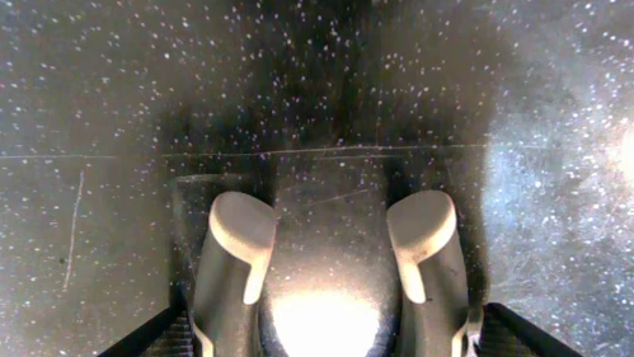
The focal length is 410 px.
black table in frame	YES
the thin scratch @ (x=80, y=156) depth estimate	0.078 m
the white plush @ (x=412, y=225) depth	white plush not visible
